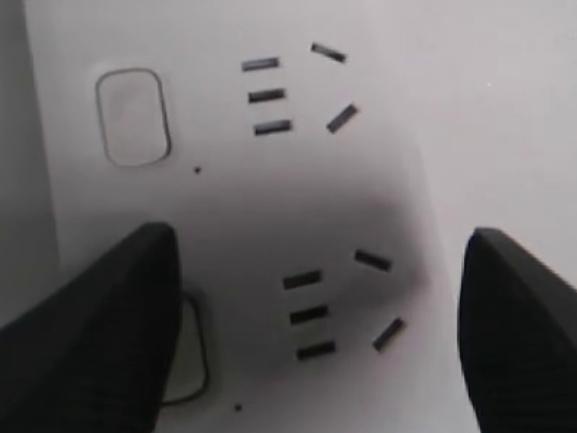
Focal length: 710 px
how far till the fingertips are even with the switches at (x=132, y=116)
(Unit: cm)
2
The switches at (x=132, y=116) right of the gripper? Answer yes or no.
no
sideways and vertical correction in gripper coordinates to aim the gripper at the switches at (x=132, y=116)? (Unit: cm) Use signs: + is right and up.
(-3, 3)
